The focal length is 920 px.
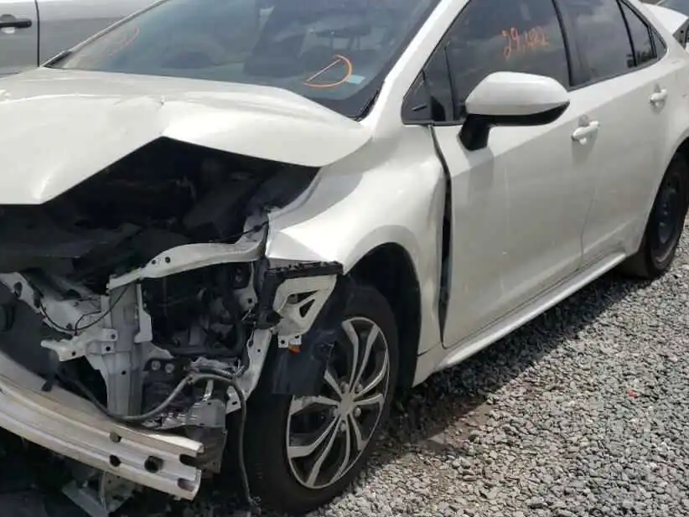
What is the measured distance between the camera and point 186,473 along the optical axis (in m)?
2.29

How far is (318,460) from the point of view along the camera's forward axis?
2.87 meters

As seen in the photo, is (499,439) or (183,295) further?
(499,439)

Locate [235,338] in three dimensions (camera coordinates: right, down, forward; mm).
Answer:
(-306, 225, 2561)

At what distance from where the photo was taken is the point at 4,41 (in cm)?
560

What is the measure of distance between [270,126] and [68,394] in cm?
93

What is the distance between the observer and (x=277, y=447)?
2.66 metres

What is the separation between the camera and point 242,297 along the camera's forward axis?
2.53 m

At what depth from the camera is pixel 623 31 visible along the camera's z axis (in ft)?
15.3

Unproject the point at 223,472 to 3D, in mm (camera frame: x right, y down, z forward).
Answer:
(-360, 635, 2727)

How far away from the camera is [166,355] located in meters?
2.45

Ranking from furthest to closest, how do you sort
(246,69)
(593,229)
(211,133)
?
(593,229)
(246,69)
(211,133)

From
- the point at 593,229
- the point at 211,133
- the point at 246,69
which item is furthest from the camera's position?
the point at 593,229

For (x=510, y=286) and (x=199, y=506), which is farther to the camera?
(x=510, y=286)

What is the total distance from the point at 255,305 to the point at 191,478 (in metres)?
0.49

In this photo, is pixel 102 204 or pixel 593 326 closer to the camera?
pixel 102 204

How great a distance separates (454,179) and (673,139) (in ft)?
7.23

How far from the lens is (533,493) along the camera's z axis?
3.21 m

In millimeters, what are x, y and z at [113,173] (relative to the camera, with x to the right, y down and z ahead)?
(-692, -256, 2713)

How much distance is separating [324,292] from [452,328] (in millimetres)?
911

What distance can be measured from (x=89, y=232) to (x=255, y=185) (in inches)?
20.1

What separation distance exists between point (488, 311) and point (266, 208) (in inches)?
48.7

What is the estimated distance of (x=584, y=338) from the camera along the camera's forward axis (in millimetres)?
4526
